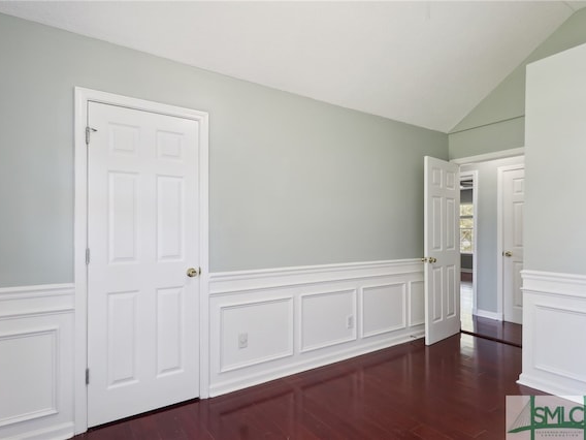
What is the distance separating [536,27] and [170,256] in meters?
3.83

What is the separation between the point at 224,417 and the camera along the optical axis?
234 cm

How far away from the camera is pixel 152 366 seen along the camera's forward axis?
2382mm

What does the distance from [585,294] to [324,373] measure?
6.85 feet

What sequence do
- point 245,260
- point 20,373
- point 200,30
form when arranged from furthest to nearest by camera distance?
1. point 245,260
2. point 200,30
3. point 20,373

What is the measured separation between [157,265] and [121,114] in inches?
41.7

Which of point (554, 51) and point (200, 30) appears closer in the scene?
point (200, 30)

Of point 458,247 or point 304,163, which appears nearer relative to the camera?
point 304,163

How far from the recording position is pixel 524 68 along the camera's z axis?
3657 mm

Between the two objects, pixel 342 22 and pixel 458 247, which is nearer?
pixel 342 22

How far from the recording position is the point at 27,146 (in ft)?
6.49

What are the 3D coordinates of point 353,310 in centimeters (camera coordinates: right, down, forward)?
(61, 91, 350)

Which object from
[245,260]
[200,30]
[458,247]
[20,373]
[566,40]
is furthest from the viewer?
[458,247]

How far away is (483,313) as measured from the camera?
16.6 ft

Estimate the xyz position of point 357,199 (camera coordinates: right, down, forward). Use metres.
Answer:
(0.66, -0.21, 3.55)

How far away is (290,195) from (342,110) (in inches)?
42.7

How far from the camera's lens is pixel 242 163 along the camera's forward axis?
2788 mm

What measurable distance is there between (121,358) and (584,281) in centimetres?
334

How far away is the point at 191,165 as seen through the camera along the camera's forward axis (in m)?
2.54

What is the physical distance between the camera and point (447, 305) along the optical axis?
4123mm

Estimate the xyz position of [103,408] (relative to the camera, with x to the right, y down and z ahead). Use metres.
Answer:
(-1.24, 1.23, 2.20)

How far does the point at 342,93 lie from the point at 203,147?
4.86ft

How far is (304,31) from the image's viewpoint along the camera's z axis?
2.59 metres
